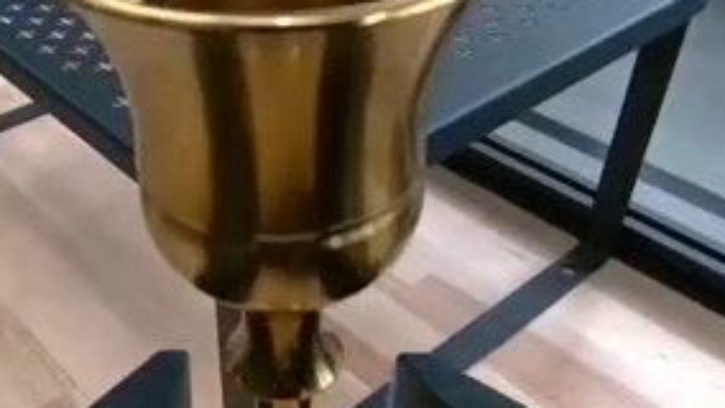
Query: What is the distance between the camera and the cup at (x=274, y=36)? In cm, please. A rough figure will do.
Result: 6 cm
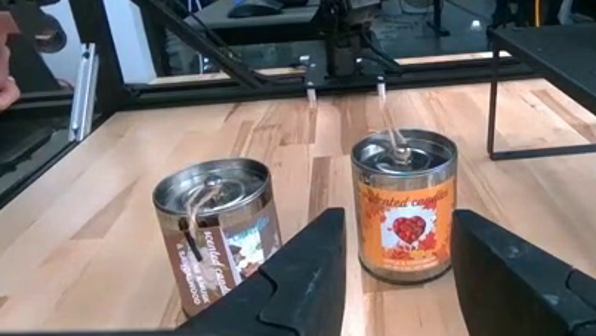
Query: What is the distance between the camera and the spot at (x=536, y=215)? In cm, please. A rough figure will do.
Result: 41 cm
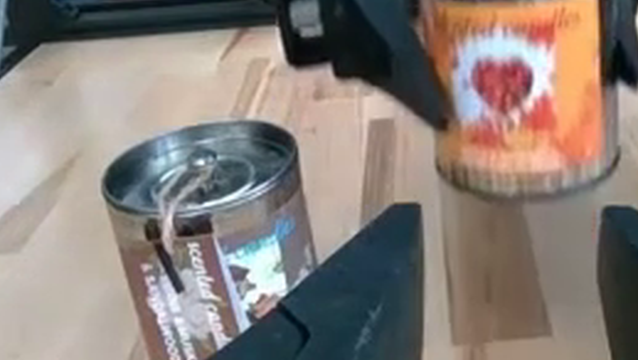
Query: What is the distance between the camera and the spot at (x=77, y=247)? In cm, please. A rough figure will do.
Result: 47 cm
